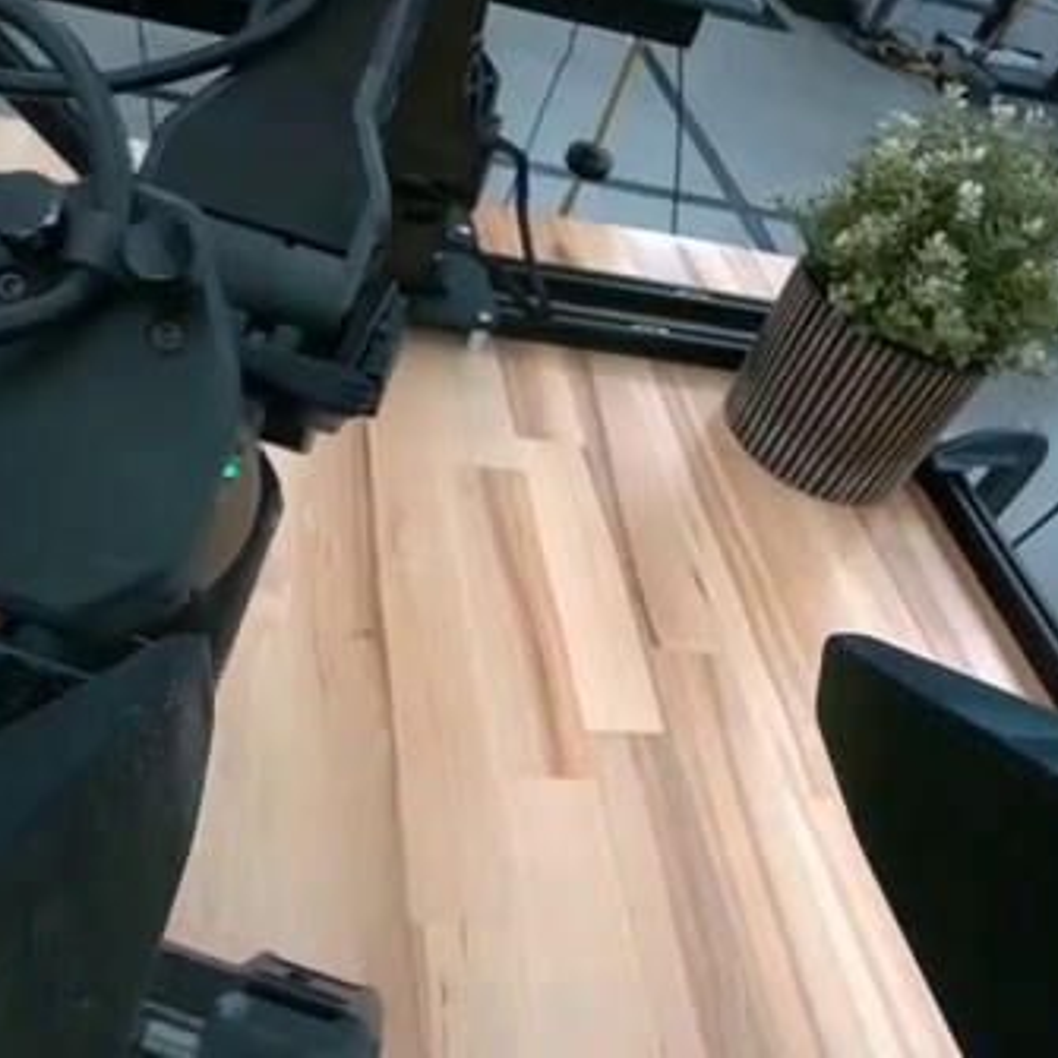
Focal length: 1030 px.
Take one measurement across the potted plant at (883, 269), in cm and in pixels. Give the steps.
Actual span ≈ 14.7 cm
Edge pixels: (820, 189), (977, 388)
Span in pixels = √((977 − 820)² + (388 − 189)²) = 253 px
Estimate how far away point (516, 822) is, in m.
0.440
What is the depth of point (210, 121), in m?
0.266
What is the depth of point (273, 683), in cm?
45.8
